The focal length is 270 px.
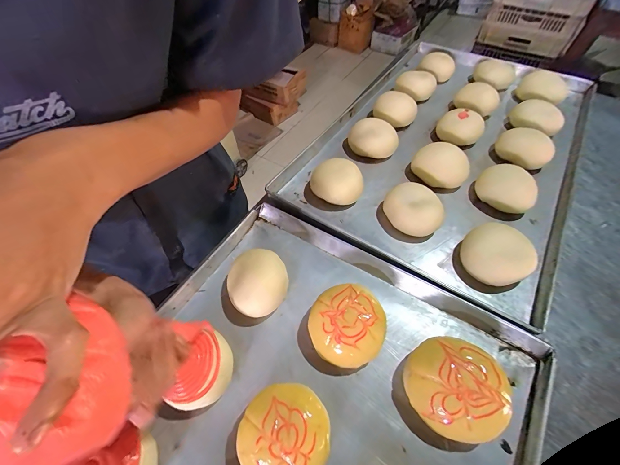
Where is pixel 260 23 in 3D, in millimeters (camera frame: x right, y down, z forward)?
(-46, -197, 255)

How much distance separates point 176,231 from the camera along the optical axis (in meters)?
0.401

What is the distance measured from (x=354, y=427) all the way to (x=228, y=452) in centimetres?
14.6

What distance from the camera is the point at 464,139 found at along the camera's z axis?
542mm

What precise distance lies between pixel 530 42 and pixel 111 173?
1974mm

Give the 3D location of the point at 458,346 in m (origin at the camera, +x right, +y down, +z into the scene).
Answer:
(0.170, 0.130, 0.311)

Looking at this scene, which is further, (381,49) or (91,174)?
(381,49)

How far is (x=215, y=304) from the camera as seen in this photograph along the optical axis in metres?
0.412

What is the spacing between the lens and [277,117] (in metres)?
1.832

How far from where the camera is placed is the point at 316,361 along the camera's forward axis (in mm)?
350

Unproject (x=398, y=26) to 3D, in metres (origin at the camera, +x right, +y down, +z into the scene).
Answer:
(0.638, -1.480, 1.951)

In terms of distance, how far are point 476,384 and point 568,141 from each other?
51.3 cm

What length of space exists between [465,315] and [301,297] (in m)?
0.223

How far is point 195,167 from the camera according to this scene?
40.3 centimetres

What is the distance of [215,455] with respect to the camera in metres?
0.305

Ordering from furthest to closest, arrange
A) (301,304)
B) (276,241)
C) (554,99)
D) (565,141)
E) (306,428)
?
(554,99), (565,141), (276,241), (301,304), (306,428)

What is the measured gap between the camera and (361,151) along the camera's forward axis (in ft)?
1.787

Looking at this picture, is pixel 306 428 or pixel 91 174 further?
pixel 306 428

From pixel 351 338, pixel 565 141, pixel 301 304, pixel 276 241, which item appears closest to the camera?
pixel 351 338

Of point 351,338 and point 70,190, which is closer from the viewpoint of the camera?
point 70,190

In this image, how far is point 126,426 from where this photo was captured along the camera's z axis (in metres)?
0.289

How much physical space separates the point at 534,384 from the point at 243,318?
362 mm

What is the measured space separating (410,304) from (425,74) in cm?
54.3
